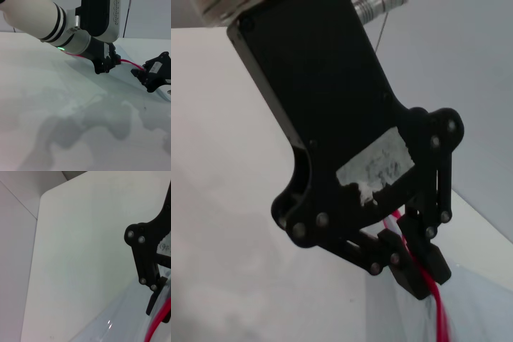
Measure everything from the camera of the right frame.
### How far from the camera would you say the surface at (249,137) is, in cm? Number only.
52.1

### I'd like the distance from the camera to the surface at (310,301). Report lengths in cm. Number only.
36.6

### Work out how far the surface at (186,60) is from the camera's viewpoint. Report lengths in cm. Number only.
62.3

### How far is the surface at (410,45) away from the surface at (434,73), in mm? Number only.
54

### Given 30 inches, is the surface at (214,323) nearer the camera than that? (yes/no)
Yes.

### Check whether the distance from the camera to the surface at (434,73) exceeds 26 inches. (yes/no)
No.

